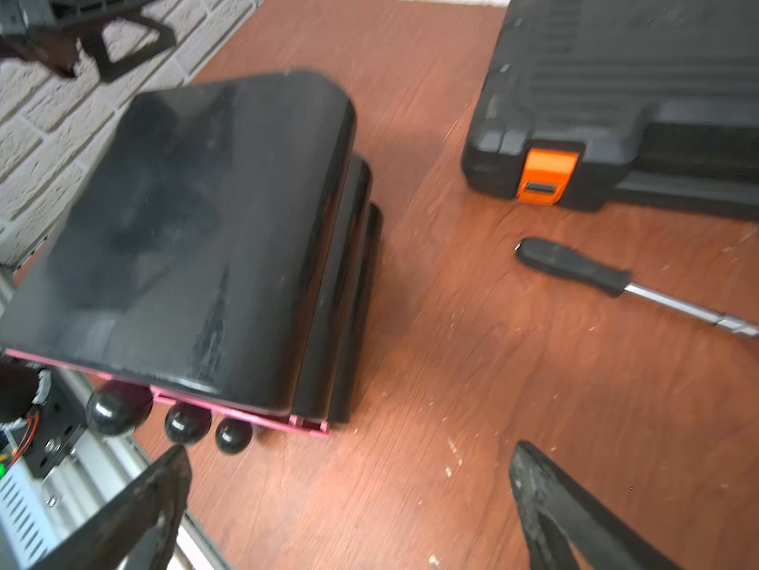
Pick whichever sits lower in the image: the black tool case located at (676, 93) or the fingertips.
the fingertips
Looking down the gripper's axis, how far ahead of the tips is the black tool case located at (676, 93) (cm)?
22.1
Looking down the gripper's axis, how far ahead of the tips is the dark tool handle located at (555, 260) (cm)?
19.7
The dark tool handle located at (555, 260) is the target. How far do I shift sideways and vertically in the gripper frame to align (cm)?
right by 17.7 / down by 2.3
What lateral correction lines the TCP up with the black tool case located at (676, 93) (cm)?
right by 25.0
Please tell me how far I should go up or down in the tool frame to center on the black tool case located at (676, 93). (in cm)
up by 9.8
